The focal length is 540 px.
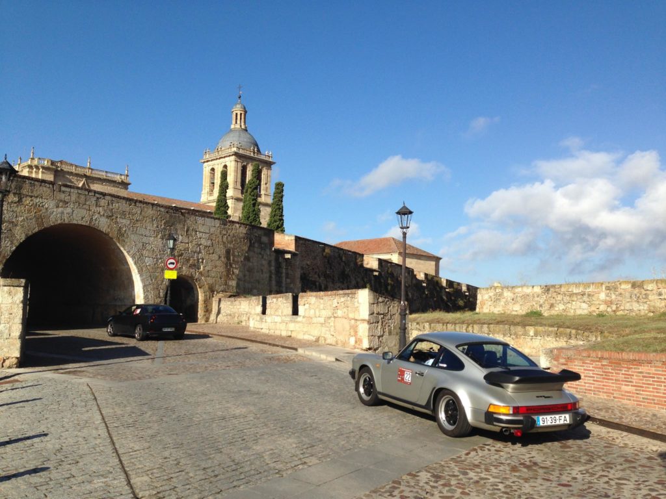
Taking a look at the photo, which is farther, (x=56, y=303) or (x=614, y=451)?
(x=56, y=303)

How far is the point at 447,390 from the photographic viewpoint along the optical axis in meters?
7.19

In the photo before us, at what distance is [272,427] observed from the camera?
7285 millimetres

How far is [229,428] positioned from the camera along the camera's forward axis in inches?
282

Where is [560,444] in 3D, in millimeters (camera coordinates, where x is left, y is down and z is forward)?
(-2916, 2499, 6949)

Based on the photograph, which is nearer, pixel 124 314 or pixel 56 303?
pixel 124 314

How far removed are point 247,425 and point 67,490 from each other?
2.77 meters

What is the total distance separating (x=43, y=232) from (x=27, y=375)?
14662 millimetres

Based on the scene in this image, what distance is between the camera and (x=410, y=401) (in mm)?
7918

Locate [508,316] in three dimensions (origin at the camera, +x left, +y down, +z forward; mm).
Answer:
(-6114, 2317, 18828)

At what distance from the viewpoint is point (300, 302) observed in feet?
65.0

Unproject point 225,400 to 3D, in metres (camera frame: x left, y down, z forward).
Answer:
(1.77, 2.49, 8.91)

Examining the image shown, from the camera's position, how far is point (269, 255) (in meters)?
31.5

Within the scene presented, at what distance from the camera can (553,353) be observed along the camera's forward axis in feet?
34.6

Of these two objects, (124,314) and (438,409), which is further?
(124,314)

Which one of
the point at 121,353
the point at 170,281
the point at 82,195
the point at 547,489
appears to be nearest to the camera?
the point at 547,489

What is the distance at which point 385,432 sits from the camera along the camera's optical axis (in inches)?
288

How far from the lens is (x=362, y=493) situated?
199 inches

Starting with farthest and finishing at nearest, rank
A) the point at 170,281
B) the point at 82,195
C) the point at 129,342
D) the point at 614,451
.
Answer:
the point at 170,281 → the point at 82,195 → the point at 129,342 → the point at 614,451

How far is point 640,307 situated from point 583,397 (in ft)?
28.2

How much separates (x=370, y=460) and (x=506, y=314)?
50.1 ft

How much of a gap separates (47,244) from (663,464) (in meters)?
27.0

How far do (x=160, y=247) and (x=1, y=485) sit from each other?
21310 millimetres
